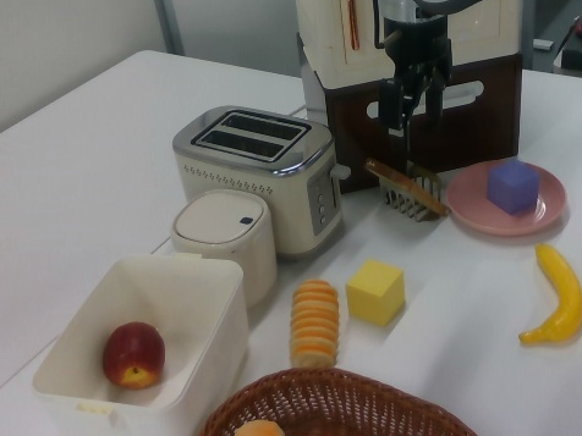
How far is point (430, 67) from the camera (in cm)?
90.3
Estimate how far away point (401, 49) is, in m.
0.855
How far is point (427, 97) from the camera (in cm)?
97.6
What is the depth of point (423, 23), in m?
0.843
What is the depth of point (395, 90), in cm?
85.0
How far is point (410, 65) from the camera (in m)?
0.864
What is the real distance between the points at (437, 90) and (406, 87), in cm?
8.5
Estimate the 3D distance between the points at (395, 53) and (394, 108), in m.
0.064
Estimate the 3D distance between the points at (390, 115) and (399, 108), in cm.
2.9
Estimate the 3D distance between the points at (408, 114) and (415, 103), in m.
0.015
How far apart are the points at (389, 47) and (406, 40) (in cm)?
2.9
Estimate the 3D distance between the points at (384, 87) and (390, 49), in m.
0.047
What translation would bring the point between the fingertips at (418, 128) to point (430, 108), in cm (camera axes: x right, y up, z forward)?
1.9, 2.8, 2.9
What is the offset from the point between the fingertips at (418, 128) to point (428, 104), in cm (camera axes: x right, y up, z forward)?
1.5, 3.3, 2.8
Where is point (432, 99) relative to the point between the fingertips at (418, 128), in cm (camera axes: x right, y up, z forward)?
1.9, 3.9, 2.0
